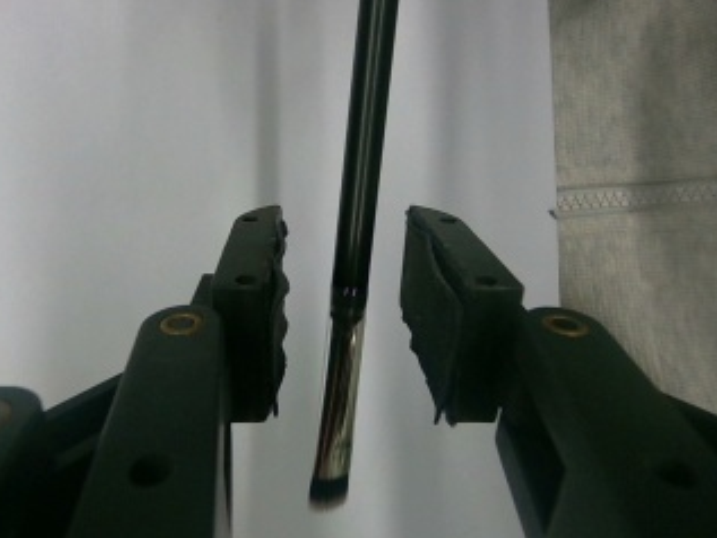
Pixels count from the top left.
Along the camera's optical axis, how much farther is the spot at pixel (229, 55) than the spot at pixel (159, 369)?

10.0 centimeters

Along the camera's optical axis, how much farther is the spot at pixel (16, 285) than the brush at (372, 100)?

6.2 centimeters

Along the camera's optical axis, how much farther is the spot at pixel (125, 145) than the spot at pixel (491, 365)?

7.7 centimeters

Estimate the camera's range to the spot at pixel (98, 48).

16.0 centimeters

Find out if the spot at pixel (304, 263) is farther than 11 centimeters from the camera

Yep

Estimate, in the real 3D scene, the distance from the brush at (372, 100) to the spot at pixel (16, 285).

13.8 centimeters

